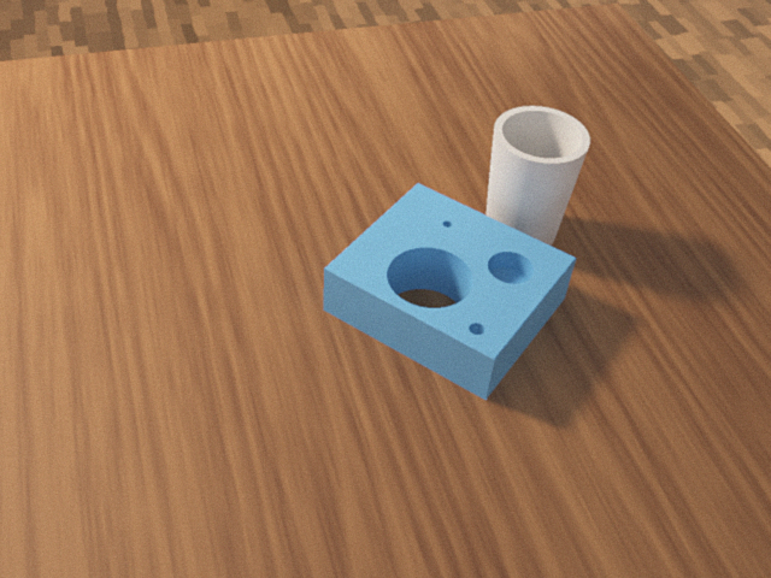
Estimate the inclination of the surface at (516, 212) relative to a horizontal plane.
86 degrees

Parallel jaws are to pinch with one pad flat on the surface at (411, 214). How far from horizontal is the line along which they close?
90 degrees

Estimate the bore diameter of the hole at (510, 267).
23 mm

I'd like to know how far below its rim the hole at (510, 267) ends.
11 mm

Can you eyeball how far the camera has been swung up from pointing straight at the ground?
45 degrees

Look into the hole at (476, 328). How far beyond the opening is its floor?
6 mm

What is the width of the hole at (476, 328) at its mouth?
8 mm

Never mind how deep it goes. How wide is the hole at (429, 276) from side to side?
42 mm

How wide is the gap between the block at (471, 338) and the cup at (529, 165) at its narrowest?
11 mm

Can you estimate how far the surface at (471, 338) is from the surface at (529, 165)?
98 mm

